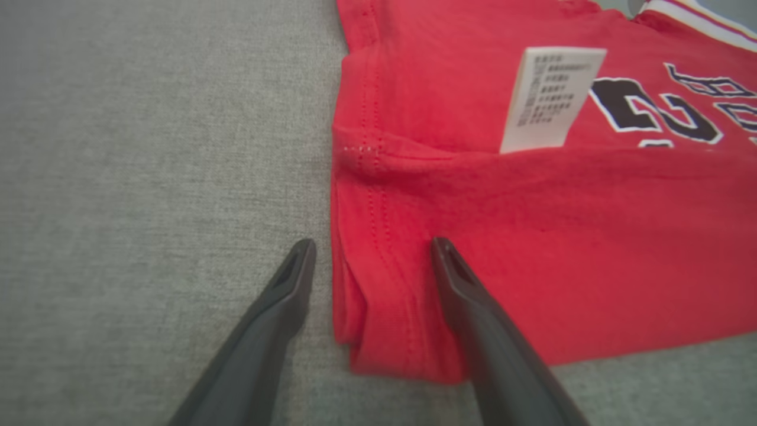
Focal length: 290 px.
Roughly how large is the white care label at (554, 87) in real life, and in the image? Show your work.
Real span ≈ 3.2 cm
Edges: (538, 147), (566, 47)
Span in the image = √((566 - 538)² + (147 - 47)²) = 104 px
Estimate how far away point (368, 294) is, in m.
0.085
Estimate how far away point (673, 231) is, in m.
0.110
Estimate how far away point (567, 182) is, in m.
0.107
